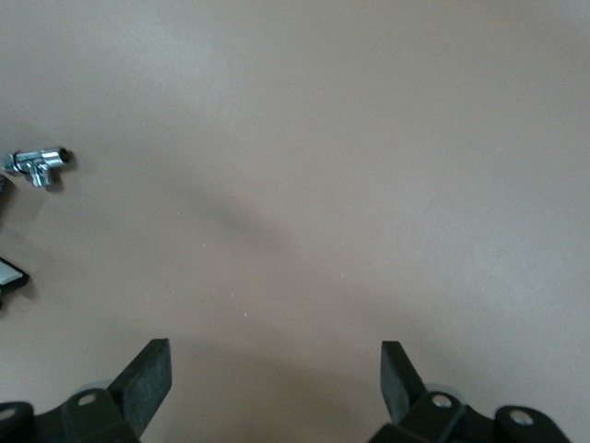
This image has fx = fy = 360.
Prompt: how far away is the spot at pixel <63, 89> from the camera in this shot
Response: 36.2 cm

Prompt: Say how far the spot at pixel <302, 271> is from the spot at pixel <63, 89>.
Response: 30.8 cm

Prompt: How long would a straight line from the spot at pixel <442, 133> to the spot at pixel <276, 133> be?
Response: 16.2 cm

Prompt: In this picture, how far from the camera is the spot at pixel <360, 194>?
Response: 35.7 cm

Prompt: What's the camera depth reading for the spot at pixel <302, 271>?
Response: 36.9 cm

